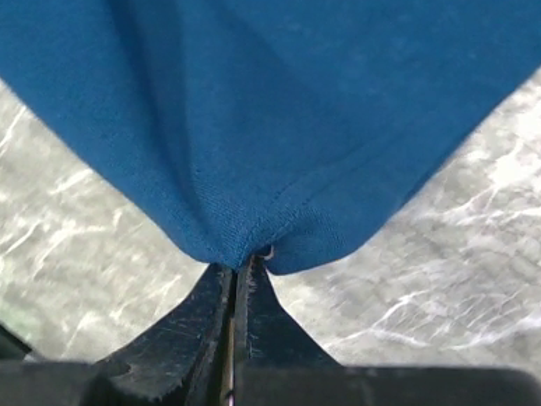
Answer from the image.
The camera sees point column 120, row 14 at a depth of 22.1 cm.
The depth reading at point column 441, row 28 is 24.0 cm.
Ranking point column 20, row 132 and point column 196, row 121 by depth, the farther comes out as point column 20, row 132.
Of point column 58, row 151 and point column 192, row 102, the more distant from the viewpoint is point column 58, row 151.
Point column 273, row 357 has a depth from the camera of 8.0 cm.
